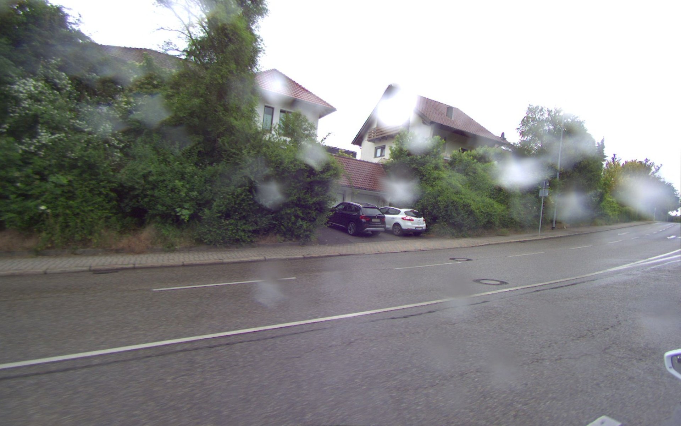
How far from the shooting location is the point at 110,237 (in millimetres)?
10837

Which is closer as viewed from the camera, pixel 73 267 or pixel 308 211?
pixel 73 267

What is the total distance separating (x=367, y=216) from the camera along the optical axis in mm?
17421

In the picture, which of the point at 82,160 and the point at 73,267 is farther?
the point at 82,160

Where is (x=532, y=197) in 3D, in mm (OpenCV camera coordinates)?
(13432, -1242, 24734)

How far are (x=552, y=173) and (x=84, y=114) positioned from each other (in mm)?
30061

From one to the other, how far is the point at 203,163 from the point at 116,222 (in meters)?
3.59

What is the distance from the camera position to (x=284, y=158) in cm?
1272

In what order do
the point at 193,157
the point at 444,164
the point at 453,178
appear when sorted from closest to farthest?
the point at 193,157, the point at 453,178, the point at 444,164

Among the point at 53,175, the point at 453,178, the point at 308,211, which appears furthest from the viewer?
the point at 453,178

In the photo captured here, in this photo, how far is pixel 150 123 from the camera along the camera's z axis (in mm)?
13452

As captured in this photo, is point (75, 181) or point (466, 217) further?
point (466, 217)

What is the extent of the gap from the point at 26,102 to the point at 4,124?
4.47 feet

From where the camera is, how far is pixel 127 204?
11602 mm

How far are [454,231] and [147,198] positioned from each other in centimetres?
1530

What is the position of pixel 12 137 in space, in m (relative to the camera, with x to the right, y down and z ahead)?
(-9.78, -2.22, 10.34)

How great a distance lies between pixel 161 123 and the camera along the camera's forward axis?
43.8 feet

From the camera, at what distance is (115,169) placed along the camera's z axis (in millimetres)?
11923

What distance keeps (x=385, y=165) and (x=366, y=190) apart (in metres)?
2.40

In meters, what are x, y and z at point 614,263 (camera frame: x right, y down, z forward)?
(8.36, 1.42, 10.76)

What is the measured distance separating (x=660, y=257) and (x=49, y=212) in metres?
20.0

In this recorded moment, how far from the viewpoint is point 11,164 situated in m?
9.72

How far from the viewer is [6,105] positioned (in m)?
10.8
